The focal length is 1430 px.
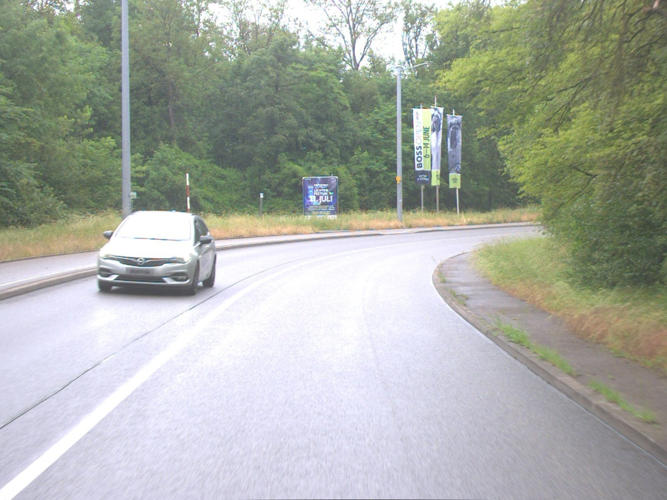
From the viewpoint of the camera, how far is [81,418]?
35.0 ft

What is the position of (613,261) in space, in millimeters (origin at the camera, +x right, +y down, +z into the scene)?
(5797, 239, 29520)

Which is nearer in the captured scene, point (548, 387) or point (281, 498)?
point (281, 498)

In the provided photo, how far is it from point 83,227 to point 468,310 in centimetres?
2097

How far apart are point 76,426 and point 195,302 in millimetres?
12971

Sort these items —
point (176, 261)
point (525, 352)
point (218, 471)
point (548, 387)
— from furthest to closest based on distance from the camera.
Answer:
1. point (176, 261)
2. point (525, 352)
3. point (548, 387)
4. point (218, 471)

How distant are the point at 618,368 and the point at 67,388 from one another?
5.56m

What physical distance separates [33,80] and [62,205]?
5.94 meters

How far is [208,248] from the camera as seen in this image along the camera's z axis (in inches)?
1024

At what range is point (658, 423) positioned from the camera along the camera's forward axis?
10392mm

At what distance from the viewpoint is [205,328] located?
18690 mm

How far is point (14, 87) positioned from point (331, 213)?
3516 cm

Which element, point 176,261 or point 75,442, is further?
point 176,261

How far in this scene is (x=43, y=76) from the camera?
169ft

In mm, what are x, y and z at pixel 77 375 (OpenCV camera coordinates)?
(-2394, 1166, 13420)

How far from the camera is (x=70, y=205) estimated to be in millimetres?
49572

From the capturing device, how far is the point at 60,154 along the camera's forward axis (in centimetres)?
5173

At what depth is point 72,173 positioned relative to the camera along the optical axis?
51.3 m

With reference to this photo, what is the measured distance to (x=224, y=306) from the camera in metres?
22.8

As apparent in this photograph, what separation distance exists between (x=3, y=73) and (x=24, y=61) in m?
8.75

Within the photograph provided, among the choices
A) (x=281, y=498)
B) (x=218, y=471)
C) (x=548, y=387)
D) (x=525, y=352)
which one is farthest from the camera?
(x=525, y=352)

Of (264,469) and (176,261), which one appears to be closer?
(264,469)

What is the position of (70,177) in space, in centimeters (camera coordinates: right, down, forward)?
(-940, -257, 5117)
